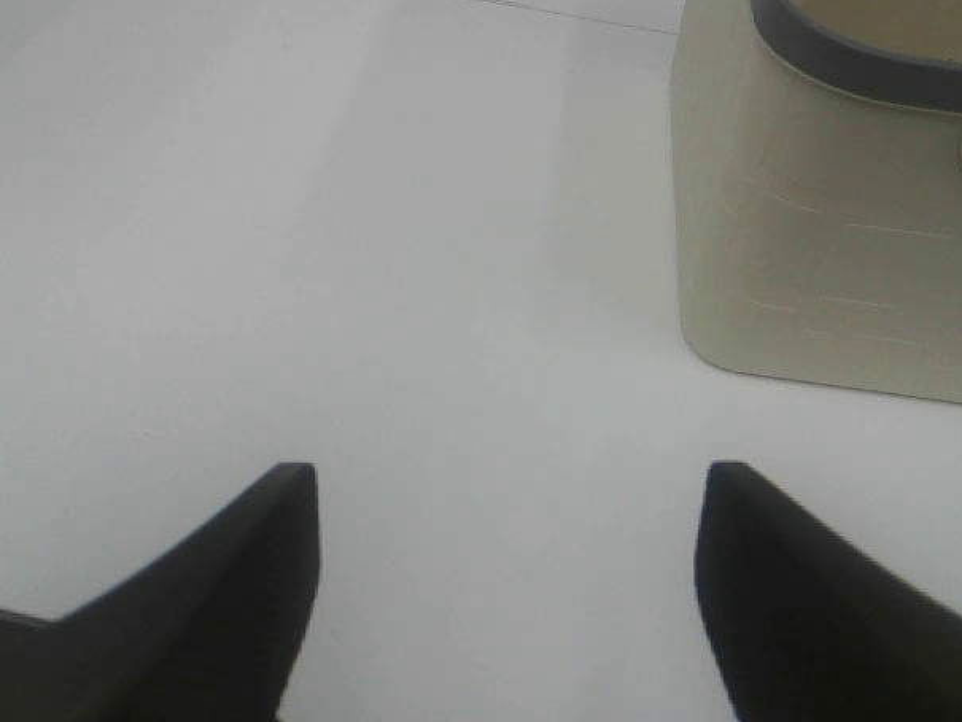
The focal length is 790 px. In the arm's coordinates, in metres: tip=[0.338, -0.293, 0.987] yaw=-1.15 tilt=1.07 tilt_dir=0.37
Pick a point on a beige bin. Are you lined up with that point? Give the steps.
Beige bin: pixel (843, 229)
Going straight down, the gripper lands: below the image
Error right in the image ≈ 0.166 m
Error up in the image ≈ 0.202 m
Image right, in the arm's axes = (cos(yaw), sin(yaw)) = (cos(-1.15), sin(-1.15)) = (0.408, -0.913)
Image up, in the arm's axes = (-sin(yaw), cos(yaw)) = (0.913, 0.408)
Move = error right * image right + error up * image up = 0.166 * (0.408, -0.913) + 0.202 * (0.913, 0.408) = (0.252, -0.069) m
New position = tip + move = (0.338, -0.293) + (0.252, -0.069) = (0.590, -0.362) m
Distance to move = sqrt(0.252^2 + (-0.069)^2) = 0.261 m
Lined up (within 0.02 m)? 0.261 >= 0.02, so no
